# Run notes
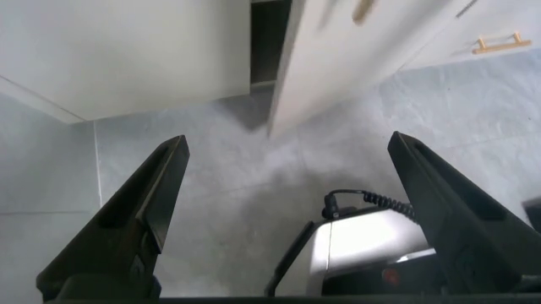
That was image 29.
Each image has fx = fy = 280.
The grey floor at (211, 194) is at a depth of 727mm.
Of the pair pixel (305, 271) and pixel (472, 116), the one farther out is pixel (472, 116).
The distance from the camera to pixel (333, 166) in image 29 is 771mm.
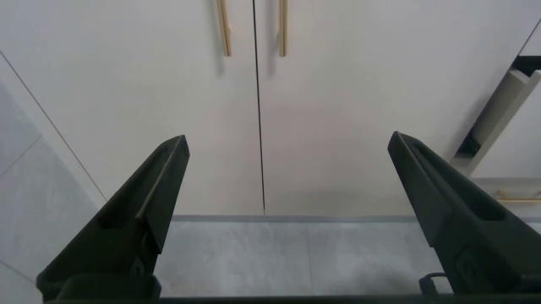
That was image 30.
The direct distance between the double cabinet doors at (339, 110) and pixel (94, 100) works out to 400mm.
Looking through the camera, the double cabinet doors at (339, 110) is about 452mm away.
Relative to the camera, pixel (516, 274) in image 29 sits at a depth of 68mm.
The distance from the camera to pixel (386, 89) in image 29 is 795mm.
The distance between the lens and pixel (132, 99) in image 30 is 440mm.
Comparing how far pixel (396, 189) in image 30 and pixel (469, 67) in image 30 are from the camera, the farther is pixel (396, 189) in image 30.
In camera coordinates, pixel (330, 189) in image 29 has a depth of 764mm.
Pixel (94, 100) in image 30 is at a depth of 442mm.
